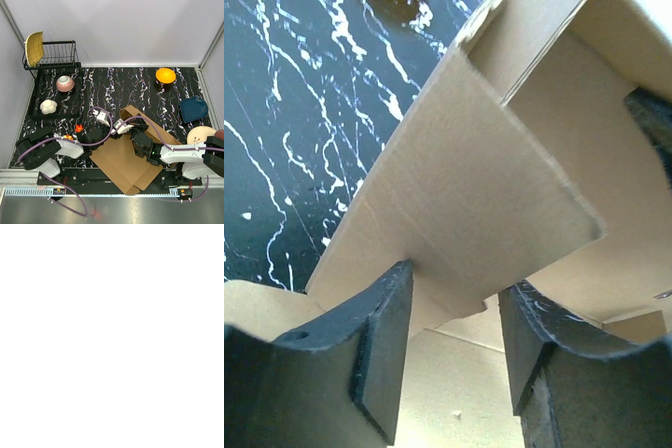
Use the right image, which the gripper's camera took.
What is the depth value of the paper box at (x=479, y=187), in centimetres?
10.2 centimetres
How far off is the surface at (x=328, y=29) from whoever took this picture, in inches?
13.4 inches
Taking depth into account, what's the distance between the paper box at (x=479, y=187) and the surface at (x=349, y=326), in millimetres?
50 millimetres
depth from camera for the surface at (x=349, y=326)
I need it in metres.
0.085 metres
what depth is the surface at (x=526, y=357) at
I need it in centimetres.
8.9 centimetres
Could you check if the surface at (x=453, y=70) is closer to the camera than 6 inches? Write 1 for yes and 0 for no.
1
